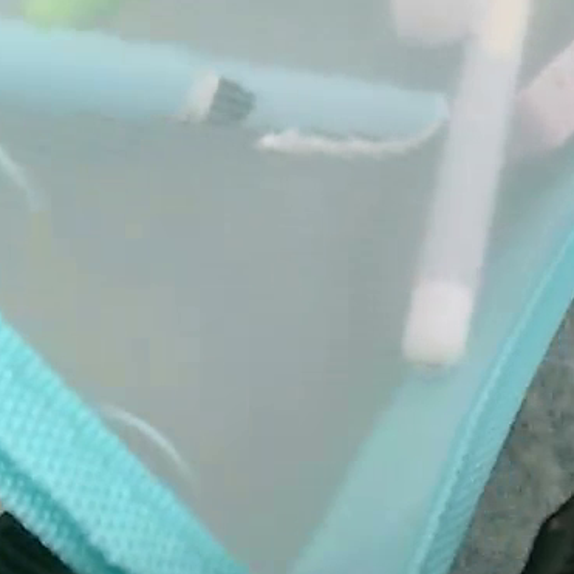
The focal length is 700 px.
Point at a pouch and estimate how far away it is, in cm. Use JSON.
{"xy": [189, 348], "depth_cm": 16.1}
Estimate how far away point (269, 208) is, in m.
0.165
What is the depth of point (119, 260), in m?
0.157
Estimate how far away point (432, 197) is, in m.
0.167
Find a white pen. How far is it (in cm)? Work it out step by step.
Position in the image: (460, 194)
Edges: (438, 170), (499, 182)
Apparent size = √((499 − 438)² + (182 − 170)²) = 62 px
Real size ≈ 1.5 cm
Distance = focal length × real size ÷ apparent size = 700 × 1.5 ÷ 62 = 16.9 cm
